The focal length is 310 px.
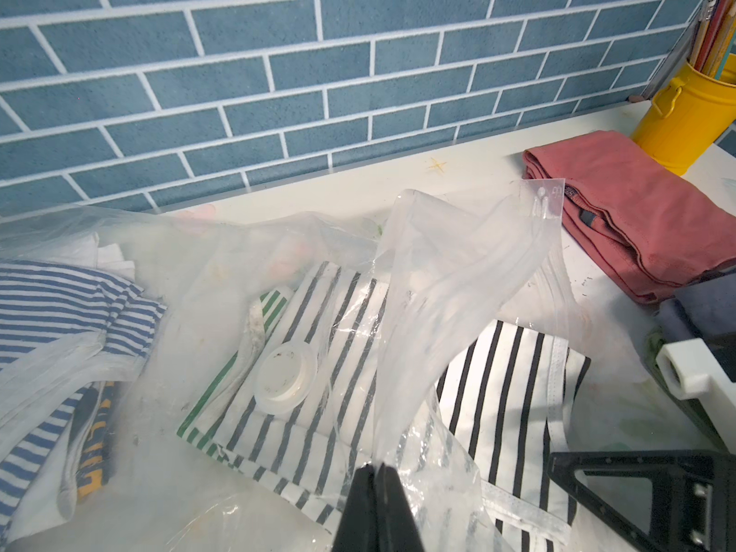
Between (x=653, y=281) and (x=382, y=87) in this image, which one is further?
(x=382, y=87)

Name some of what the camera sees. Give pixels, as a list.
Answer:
- clear vacuum bag (444, 268)

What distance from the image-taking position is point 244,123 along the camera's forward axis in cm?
37.8

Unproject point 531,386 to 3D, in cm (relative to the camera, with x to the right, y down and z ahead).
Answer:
(13.5, 8.5, 25.0)

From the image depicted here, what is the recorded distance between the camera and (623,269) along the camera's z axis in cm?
33.6

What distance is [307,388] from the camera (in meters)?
0.265

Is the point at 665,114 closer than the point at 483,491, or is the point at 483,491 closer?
the point at 483,491

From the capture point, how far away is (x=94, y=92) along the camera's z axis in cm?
30.8

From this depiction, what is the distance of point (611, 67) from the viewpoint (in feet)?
1.683

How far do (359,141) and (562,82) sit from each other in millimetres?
351

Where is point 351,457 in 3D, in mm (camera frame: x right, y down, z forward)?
(-12, 128, 230)

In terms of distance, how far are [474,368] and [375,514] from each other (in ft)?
0.681

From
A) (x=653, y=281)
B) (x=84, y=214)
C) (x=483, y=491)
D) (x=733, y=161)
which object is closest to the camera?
(x=483, y=491)

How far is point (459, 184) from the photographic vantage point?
424mm

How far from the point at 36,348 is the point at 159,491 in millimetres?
157

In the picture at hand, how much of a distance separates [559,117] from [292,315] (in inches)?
22.61

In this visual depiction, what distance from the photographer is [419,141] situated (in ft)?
1.606

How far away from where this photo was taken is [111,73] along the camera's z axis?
30.2 centimetres
